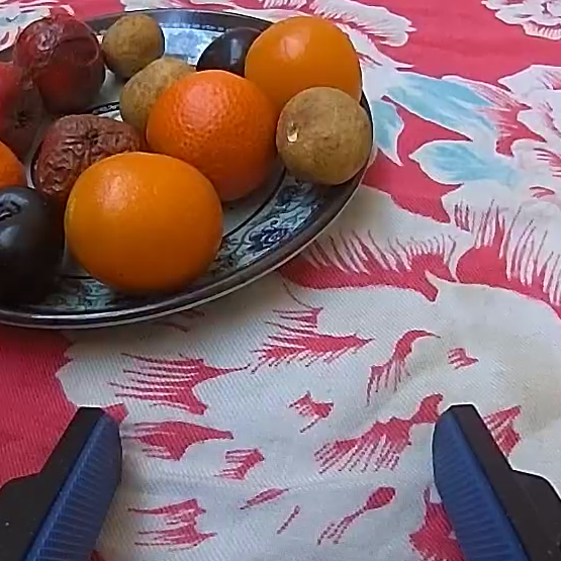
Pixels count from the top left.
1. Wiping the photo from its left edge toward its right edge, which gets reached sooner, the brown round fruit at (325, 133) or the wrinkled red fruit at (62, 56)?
The wrinkled red fruit
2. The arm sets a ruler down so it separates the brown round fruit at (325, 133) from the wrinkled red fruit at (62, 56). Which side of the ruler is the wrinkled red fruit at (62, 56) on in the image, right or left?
Left
